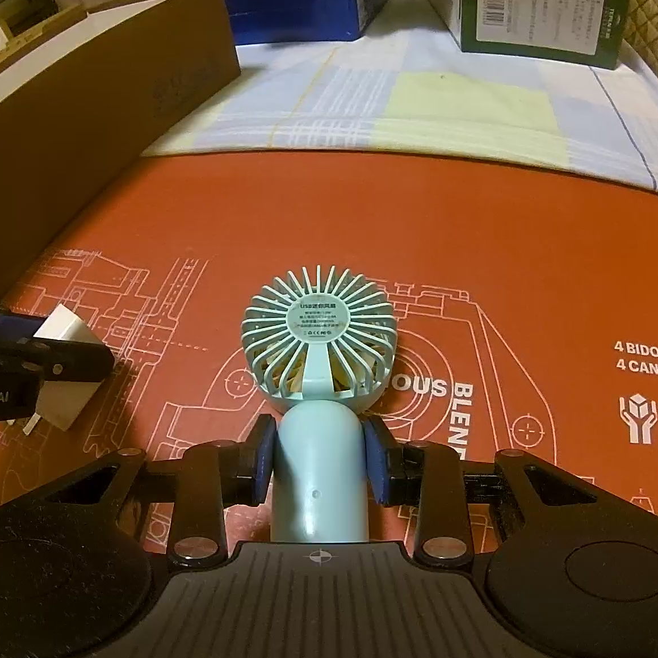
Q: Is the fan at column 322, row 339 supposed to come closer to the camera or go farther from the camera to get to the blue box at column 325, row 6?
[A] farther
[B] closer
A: [A] farther
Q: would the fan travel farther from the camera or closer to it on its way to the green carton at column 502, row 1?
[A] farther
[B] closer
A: [A] farther
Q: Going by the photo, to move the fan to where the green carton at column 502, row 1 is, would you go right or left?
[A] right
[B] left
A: [A] right
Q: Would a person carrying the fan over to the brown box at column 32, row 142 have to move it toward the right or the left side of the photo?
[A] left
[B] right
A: [A] left
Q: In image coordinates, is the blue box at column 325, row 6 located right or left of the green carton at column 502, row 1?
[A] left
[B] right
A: [A] left
